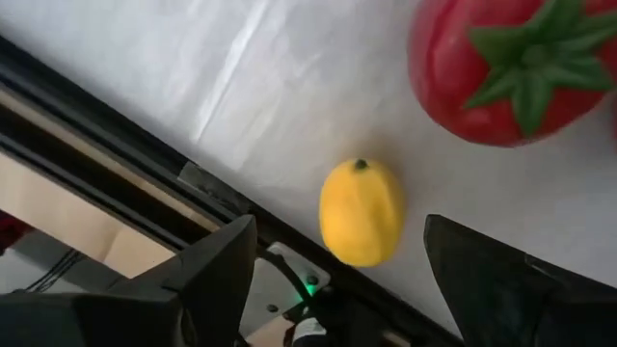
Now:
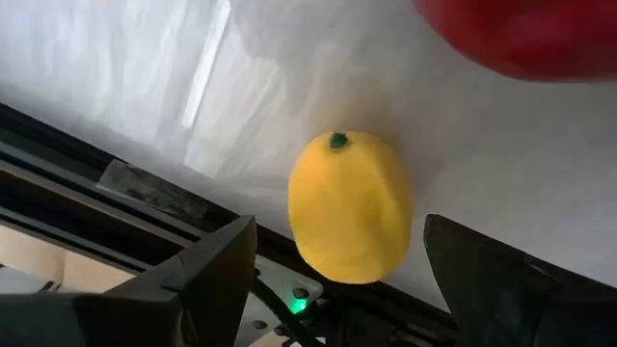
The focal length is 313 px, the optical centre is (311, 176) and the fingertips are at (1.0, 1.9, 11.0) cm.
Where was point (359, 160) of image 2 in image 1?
[373, 179]
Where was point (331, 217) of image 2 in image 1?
[348, 213]
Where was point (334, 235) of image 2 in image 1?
[348, 226]
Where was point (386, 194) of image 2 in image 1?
[388, 205]
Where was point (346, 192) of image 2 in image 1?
[363, 199]
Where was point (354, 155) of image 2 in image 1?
[370, 175]
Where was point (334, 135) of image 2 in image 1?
[358, 160]
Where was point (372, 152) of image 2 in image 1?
[382, 175]
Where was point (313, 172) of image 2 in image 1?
[342, 182]
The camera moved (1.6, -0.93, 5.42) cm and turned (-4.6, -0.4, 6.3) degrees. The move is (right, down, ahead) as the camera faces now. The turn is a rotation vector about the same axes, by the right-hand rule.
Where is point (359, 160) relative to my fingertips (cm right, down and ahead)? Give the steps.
Match in image 1: (373, 179)
Lens distortion: small, but there's too little parallax to triangulate reliably
Depth ≈ 10.8 cm
Right of the camera = (x − centre x) × depth ÷ focal length = (359 − 311) × 10.8 ÷ 313 = 1.7 cm
Down from the camera = (y − centre y) × depth ÷ focal length = (160 − 176) × 10.8 ÷ 313 = -0.6 cm
Offset = (right, down, depth) − fingertips = (1.7, -0.6, 10.8) − (1.0, 1.9, 11.0) = (0.7, -2.5, -0.2) cm
Between the fingers? no
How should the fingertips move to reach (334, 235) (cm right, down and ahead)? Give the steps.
Match in image 1: (348, 226)
Lens distortion: small
Corrected for the turn = (348, 226) rotated by (4.6, 0.4, -6.3) degrees = (354, 196)
Shift in y = 196 − 235 = -39 px
Pixels from centre = 196 − 176 = 20 px
Depth = (focal length × move down − pixels from centre × move ahead) ÷ shift = (313 × (-0.93) − 20 × 5.42) ÷ (-39) = (-291.09 − 108.4) ÷ (-39) = -399.49 ÷ (-39) = 10.2 cm
Right of the camera = (x − centre x) × depth ÷ focal length = (334 − 311) × 10.2 ÷ 313 = 0.7 cm
Down from the camera = (y − centre y) × depth ÷ focal length = (235 − 176) × 10.2 ÷ 313 = 1.9 cm
Offset = (right, down, depth) − fingertips = (0.7, 1.9, 10.2) − (1.0, 1.9, 11.0) = (-0.3, 0.0, -0.8) cm
Between the fingers? yes
